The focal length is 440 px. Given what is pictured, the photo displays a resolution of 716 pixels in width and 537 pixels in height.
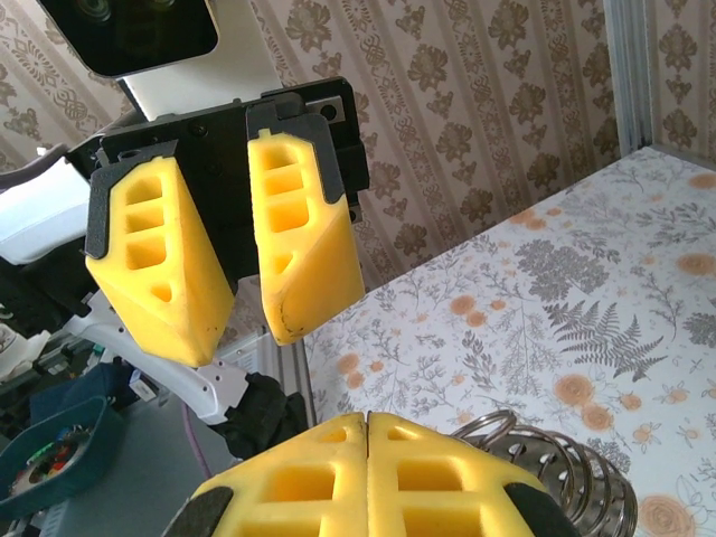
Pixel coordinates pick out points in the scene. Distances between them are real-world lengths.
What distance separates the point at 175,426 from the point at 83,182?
596 mm

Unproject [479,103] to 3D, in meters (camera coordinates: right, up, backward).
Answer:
(0.201, 0.280, -0.740)

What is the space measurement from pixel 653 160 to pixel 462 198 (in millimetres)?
325

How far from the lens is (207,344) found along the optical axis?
115mm

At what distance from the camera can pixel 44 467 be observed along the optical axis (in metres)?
0.801

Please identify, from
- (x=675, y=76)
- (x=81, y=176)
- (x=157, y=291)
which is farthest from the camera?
(x=675, y=76)

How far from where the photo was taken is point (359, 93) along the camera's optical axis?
27.22 inches

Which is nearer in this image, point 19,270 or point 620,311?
point 19,270

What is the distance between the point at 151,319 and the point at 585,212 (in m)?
0.749

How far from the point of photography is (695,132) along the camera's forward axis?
708 millimetres

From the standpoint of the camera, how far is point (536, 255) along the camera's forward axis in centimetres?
69.2

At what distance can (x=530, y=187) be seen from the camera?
846 millimetres

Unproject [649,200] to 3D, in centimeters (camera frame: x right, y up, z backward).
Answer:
(44.8, 10.5, -67.3)

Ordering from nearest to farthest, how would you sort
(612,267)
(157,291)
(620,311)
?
(157,291) < (620,311) < (612,267)

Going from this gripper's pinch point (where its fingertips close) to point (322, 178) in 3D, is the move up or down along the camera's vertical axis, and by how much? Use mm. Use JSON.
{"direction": "up", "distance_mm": 61}

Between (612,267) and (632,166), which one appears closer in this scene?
(612,267)

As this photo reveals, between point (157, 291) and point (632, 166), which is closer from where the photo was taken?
point (157, 291)

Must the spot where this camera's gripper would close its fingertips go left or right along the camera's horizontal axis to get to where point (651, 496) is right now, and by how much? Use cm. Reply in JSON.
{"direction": "right", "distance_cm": 26.5}

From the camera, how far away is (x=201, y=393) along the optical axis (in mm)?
484

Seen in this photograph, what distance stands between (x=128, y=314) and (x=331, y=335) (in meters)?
0.661

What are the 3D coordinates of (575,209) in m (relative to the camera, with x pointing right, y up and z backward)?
(0.360, 0.098, -0.730)

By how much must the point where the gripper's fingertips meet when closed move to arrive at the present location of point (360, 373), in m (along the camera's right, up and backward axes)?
(-0.002, -0.125, -0.576)

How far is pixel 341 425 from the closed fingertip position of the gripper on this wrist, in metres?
0.012

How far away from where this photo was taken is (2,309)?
39.6 centimetres

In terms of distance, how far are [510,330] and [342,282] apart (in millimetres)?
537

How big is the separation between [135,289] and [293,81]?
628mm

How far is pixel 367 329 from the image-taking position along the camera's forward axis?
0.738m
